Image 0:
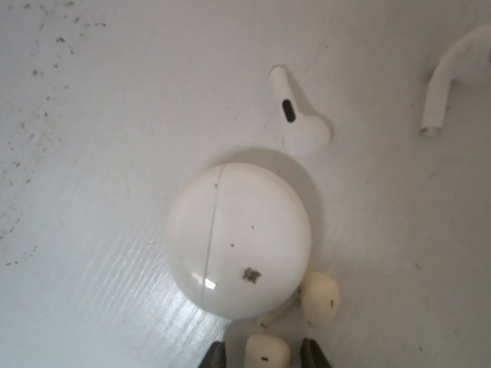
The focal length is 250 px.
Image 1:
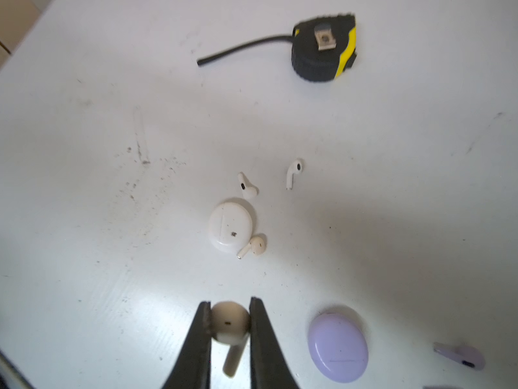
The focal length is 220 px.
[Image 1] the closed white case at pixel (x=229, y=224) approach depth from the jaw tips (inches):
5.0
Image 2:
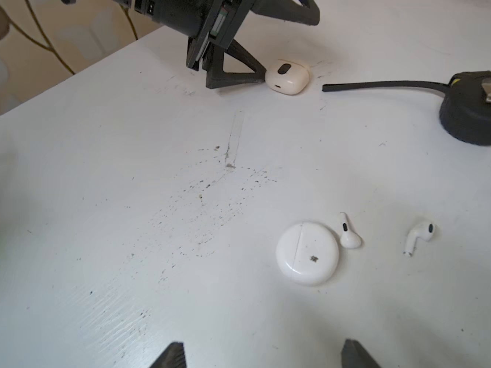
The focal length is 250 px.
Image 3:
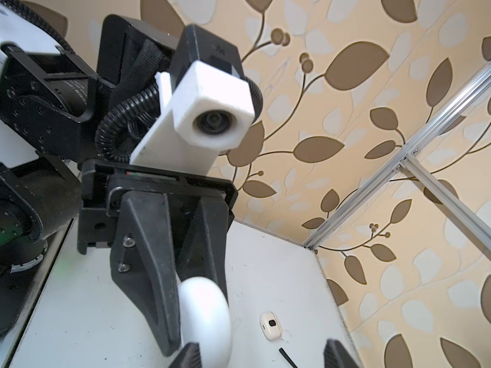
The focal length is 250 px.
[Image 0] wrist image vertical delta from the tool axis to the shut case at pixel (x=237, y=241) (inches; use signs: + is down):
-1.8
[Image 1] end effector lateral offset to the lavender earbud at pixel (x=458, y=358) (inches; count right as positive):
+7.5
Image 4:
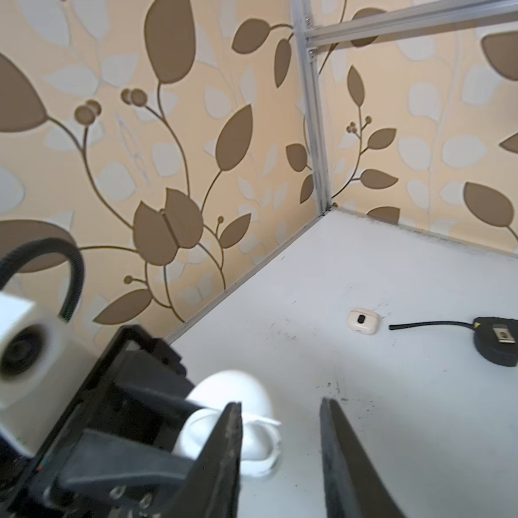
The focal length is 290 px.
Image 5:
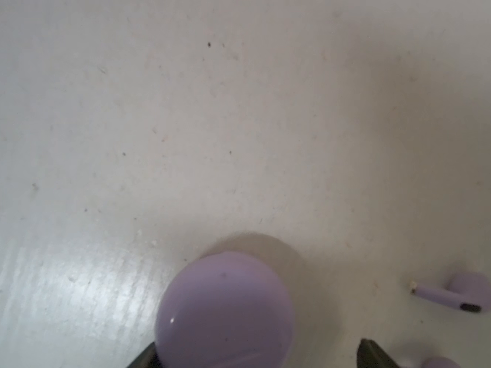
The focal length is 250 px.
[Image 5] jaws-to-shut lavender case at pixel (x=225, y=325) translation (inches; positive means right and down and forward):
-0.5, -0.8, -0.1
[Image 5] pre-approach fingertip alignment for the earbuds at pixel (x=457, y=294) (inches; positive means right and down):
+3.1, -0.6
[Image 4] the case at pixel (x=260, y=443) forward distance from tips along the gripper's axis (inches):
0.8
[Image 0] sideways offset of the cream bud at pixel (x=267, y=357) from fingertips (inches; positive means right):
+0.1
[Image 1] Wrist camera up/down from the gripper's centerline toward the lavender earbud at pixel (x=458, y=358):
down
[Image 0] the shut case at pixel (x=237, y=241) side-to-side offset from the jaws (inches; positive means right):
-0.3
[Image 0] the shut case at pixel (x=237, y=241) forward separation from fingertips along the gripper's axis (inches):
0.2
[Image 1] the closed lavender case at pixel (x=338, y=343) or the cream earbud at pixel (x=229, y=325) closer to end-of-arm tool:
cream earbud
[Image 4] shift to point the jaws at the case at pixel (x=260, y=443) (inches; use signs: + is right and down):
-0.3, +1.8
